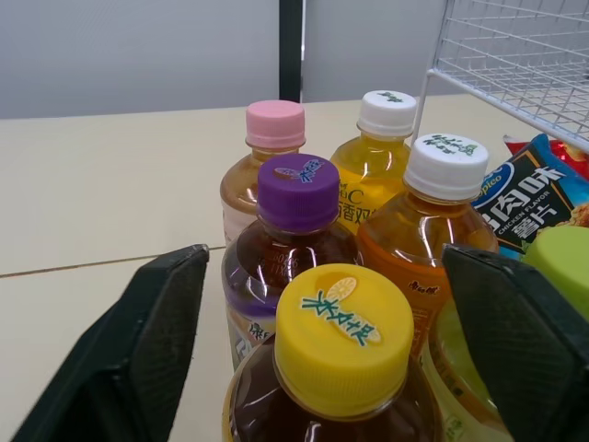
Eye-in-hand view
(1) If the yellow-capped bottle near (371, 161) were moved to exactly where the purple cap near (297, 183) is, would it look smaller in the photo?
Solution: no
(2) Leaving out the nearer of the white cap near (446, 168) and the yellow-capped bottle near (371, 161) to the camera, is the yellow-capped bottle near (371, 161) the one left?
Solution: yes
(3) From which side of the photo should a sideways-moving cover start so that the purple-capped bottle near (295, 237) stays visible longer than the white cap near (446, 168), left or right?
Solution: right
(4) Would the left arm have the shorter reach to the white cap near (446, 168), if arms stood at the photo's left and right edges?
Solution: no
